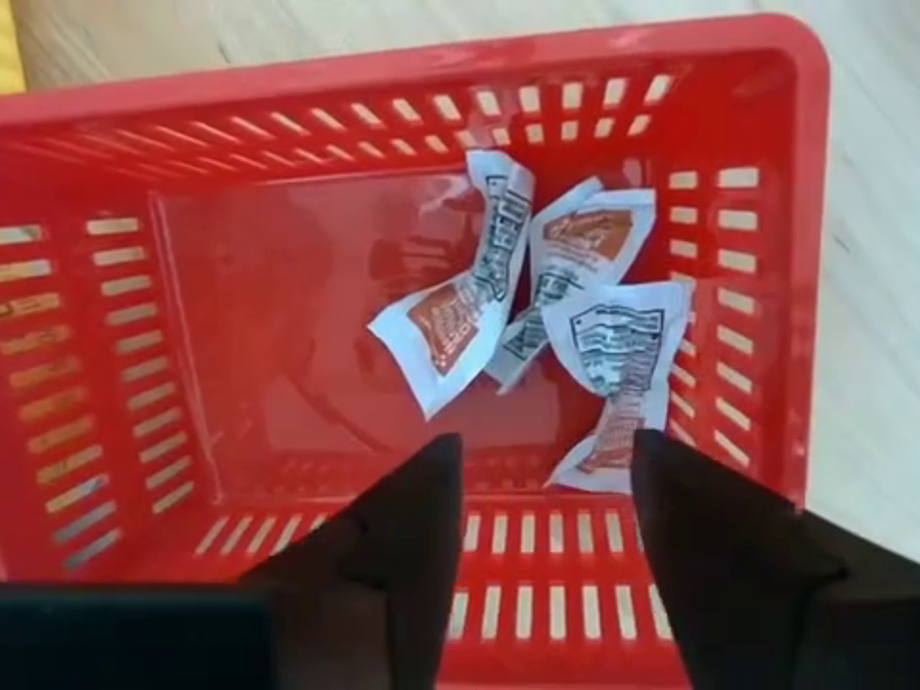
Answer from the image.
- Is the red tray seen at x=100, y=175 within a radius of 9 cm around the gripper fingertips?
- No.
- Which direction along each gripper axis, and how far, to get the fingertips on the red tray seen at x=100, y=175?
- 9.3 cm to the left, 4.4 cm up, 4.2 cm forward.
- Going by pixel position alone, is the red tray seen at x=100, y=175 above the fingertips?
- Yes.
